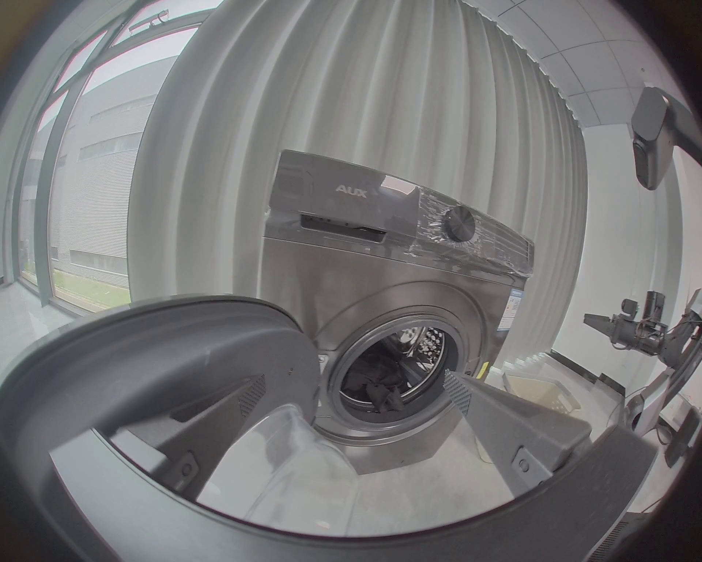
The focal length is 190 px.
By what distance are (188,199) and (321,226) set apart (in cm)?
60.1

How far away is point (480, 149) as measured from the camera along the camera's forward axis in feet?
2.295

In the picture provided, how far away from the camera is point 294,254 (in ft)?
0.816

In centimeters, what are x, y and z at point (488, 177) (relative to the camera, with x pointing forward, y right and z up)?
(71.3, 65.7, 49.0)

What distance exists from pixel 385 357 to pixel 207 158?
36.62 inches

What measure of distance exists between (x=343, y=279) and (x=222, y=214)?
54.5 cm

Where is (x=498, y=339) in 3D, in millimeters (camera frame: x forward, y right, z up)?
(395, 375, -151)

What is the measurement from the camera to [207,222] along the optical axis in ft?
1.757

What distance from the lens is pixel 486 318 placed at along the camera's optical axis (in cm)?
36.1

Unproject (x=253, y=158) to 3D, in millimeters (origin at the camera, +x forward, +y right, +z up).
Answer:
(519, -319, 403)

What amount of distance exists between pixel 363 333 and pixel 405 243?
16.0 cm

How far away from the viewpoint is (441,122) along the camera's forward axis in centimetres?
64.9

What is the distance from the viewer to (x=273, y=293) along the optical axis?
0.848 ft

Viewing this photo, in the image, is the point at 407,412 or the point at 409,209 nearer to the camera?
the point at 409,209

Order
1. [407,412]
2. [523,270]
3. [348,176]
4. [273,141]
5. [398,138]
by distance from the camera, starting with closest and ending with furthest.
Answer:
[348,176]
[523,270]
[407,412]
[273,141]
[398,138]

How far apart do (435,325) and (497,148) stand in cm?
107.5

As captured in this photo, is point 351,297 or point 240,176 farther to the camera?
point 240,176

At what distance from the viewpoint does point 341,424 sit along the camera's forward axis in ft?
1.213

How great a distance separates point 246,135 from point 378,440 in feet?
3.268

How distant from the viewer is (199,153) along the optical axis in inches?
17.87

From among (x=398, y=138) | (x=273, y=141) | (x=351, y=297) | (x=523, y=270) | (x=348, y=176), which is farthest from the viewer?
(x=398, y=138)

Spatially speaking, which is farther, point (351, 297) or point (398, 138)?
point (398, 138)

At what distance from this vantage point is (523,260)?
0.340 metres
